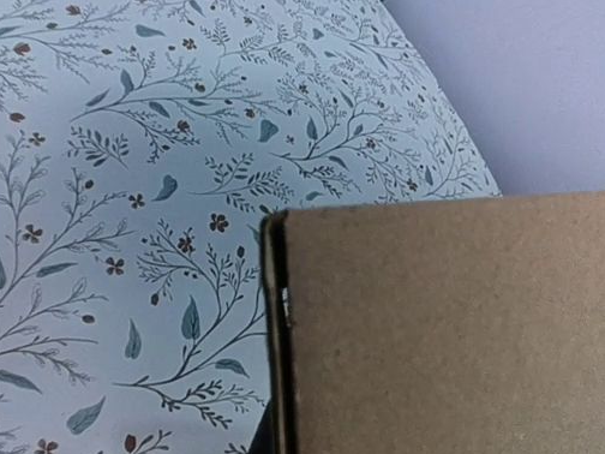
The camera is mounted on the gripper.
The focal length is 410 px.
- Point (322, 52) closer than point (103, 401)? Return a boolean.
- false
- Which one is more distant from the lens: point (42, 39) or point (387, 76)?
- point (387, 76)
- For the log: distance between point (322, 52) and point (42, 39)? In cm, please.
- approx. 35.3 cm
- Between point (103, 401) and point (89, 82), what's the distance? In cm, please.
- approx. 25.2 cm
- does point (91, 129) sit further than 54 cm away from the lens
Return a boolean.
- false
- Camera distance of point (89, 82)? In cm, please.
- approx. 30.1 cm
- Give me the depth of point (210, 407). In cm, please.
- approx. 26.1 cm
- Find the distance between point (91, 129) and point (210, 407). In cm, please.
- approx. 22.9 cm
